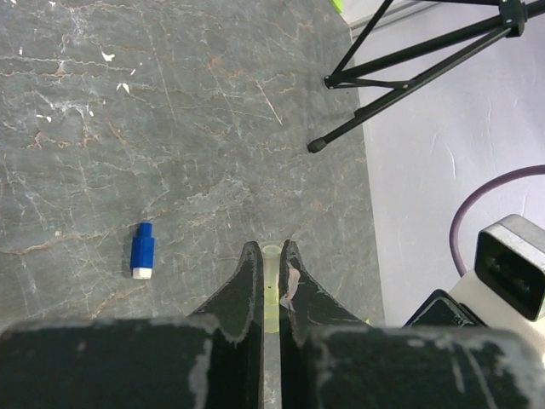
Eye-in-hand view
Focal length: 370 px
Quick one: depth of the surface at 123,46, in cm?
29.8 centimetres.

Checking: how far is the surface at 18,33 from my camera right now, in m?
0.232 metres.

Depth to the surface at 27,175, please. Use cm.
22.5 centimetres.

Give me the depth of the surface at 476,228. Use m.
0.694 metres.

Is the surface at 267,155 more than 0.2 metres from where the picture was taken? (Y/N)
Y.

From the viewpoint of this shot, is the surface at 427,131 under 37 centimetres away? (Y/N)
N.

